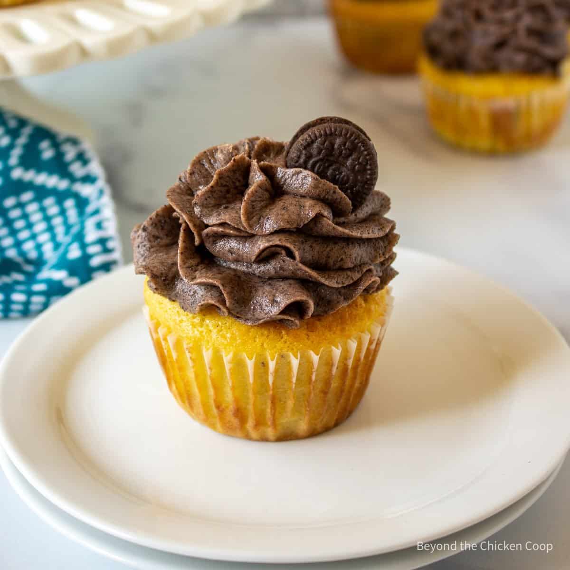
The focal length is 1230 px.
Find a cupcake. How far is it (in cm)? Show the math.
Location: (270, 281)
Endpoints: (241, 436), (307, 123)
Apparent span = sqrt((307 - 241)^2 + (436 - 123)^2) = 320 px
Real span: about 8.7 cm
Distance from the camera = focal length * real span / apparent span = 1230 * 8.7 / 320 = 33.4 cm
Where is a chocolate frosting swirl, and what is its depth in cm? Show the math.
Location: (263, 237)
Endpoints: (136, 228), (391, 249)
Apparent span = sqrt((391 - 136)^2 + (249 - 228)^2) = 256 px
Real span: about 6.9 cm
Distance from the camera = focal length * real span / apparent span = 1230 * 6.9 / 256 = 33.2 cm
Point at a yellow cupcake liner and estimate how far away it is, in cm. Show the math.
Location: (268, 383)
Endpoints: (167, 383), (367, 383)
Apparent span = 367 - 167 = 200 px
Real span: about 5.6 cm
Distance from the camera = focal length * real span / apparent span = 1230 * 5.6 / 200 = 34.4 cm
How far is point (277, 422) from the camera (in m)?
0.343
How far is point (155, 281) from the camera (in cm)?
33.4
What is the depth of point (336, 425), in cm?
35.0
